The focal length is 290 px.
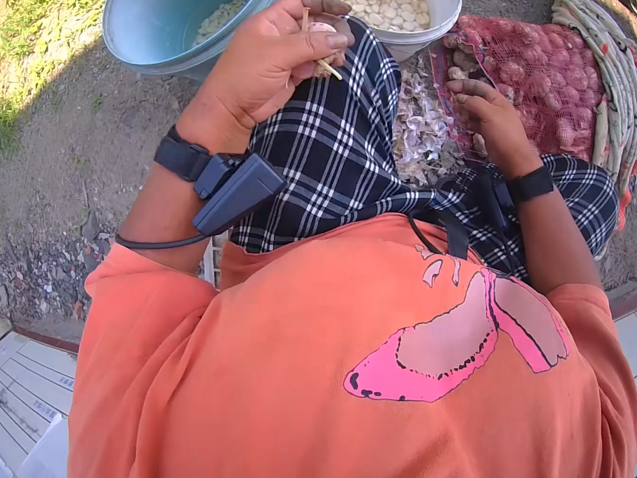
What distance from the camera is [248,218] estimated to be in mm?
300

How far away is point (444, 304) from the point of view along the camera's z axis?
0.592 ft

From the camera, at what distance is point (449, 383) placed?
0.477 feet

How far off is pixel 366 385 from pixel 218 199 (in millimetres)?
150

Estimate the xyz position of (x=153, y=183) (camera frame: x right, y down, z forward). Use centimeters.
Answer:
(-13.0, -4.5, 20.1)

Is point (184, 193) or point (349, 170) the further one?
point (349, 170)

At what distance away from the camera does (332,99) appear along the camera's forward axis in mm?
244

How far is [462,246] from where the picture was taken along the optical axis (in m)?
0.26

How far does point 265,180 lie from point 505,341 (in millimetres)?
197

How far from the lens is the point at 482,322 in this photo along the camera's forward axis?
174mm

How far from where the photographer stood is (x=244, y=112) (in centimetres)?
19.1

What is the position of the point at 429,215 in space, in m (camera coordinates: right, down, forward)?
(0.130, -0.028, 0.322)

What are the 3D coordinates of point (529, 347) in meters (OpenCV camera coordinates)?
(0.140, 0.069, 0.143)

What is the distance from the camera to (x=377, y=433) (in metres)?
0.11

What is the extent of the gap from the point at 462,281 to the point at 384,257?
62 mm

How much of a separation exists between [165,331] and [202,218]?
8.3cm

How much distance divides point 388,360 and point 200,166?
0.572 feet

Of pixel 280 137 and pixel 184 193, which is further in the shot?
pixel 280 137

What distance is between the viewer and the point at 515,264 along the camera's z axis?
302 mm

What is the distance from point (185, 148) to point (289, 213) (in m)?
0.12
